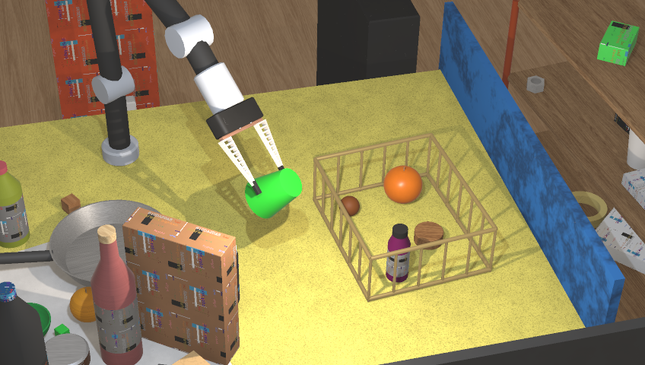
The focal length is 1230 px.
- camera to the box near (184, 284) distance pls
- 2.14 m
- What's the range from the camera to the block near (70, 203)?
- 2.53 m
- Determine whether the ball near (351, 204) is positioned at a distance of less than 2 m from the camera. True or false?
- false
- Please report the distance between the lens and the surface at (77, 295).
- 2.28 m
